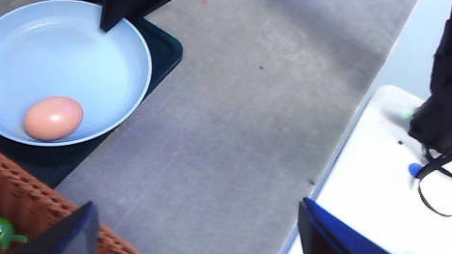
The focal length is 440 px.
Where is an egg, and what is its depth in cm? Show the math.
Pixel: (55, 116)
Endpoints: (53, 97), (53, 139)
Apparent size = 139 - 97 = 42 px
Actual size ~ 4.6 cm
Depth = focal length * actual size / apparent size = 440 * 4.6 / 42 = 48.2 cm
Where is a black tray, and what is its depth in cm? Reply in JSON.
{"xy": [49, 163], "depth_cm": 46.0}
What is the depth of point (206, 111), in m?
0.53
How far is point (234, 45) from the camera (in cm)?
59.3
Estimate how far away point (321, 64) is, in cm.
59.6
